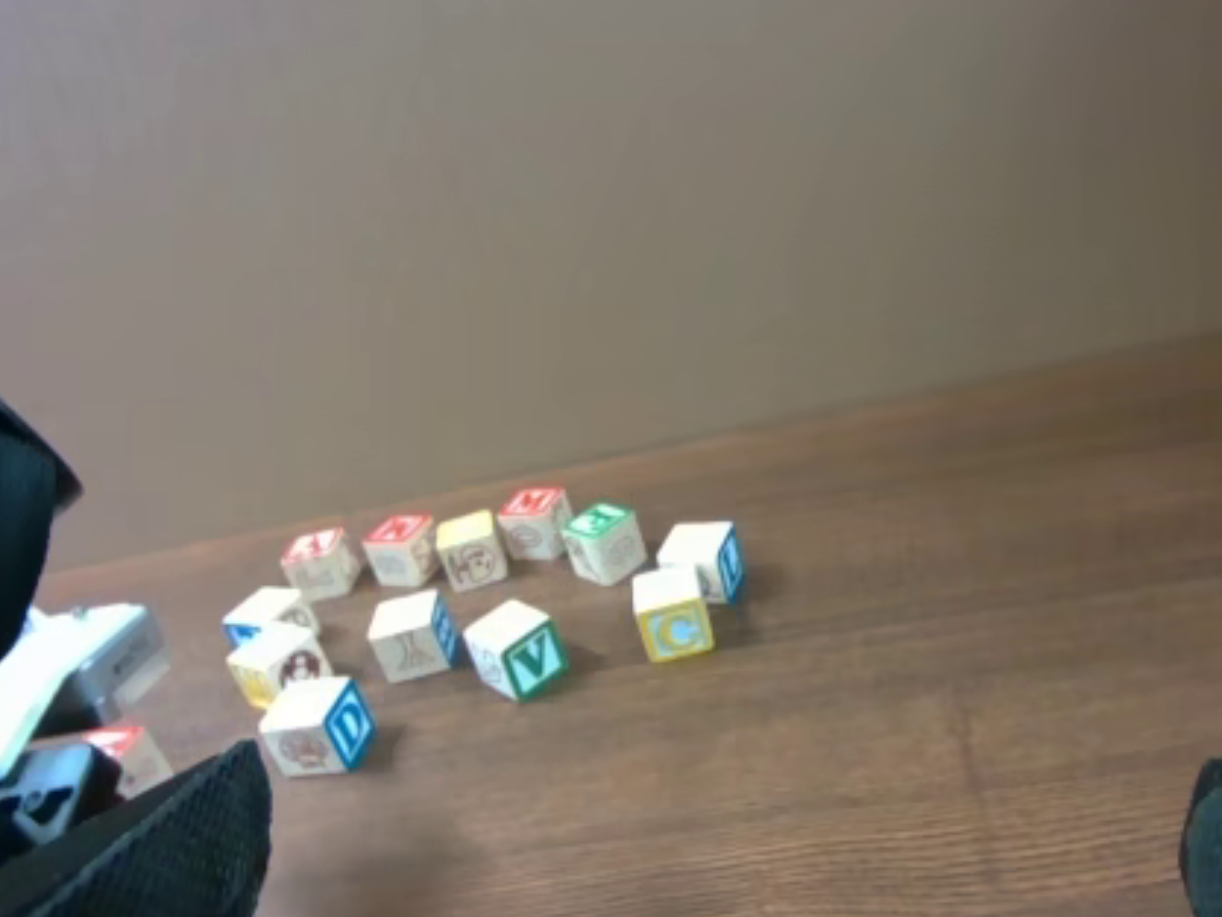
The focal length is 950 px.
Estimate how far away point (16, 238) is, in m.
0.57
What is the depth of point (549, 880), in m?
0.33
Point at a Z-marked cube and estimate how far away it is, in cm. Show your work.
Position in the image: (315, 725)
Edge pixels: (297, 687), (339, 771)
Size in the image = √((339 − 297)² + (771 − 687)²) = 94 px
Physical size ≈ 4.1 cm
Depth = focal length × physical size / size in the image = 950 × 4.1 / 94 = 41.4 cm
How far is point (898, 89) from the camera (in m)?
0.54
